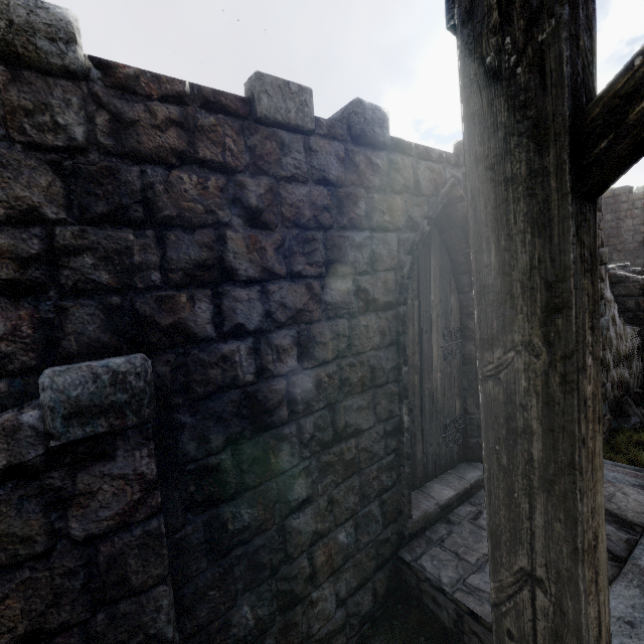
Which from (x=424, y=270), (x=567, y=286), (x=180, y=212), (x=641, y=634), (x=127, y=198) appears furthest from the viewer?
(x=424, y=270)

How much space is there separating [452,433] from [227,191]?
4.48 meters

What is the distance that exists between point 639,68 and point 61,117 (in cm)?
255

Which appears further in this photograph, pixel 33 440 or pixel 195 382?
pixel 195 382

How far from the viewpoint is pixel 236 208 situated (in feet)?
8.12

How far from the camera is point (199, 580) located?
234 cm

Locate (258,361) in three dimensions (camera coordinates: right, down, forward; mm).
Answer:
(-522, 325, 2631)

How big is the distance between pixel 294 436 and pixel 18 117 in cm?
278

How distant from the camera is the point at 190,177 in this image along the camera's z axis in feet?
7.44

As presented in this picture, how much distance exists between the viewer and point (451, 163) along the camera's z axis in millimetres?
4039

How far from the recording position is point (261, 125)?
254 cm

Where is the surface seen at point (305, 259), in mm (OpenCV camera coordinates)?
(-148, -559, 2863)

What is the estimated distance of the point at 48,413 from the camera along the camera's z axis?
5.31ft

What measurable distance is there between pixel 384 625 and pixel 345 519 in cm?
137

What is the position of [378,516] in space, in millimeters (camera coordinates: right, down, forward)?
(637, 2181, 3607)

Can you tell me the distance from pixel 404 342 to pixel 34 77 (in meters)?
3.60

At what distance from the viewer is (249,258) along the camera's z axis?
2555 millimetres

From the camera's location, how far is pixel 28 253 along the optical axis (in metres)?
1.78

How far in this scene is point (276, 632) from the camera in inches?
109

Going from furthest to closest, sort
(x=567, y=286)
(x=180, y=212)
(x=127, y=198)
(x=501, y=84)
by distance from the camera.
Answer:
(x=180, y=212), (x=127, y=198), (x=501, y=84), (x=567, y=286)

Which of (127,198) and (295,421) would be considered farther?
(295,421)

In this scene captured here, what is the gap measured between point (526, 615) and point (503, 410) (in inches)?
27.8
